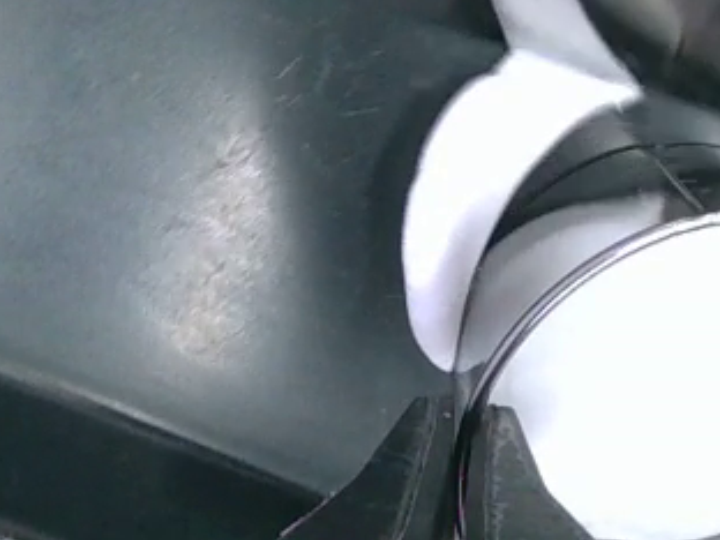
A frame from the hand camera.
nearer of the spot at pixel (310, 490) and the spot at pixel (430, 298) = spot at pixel (430, 298)
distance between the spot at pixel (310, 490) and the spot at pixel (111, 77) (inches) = 3.0
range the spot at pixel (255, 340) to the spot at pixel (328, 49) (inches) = 2.0
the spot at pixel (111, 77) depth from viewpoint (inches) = 6.1
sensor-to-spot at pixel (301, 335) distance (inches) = 6.7
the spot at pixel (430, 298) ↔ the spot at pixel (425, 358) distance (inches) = 0.7
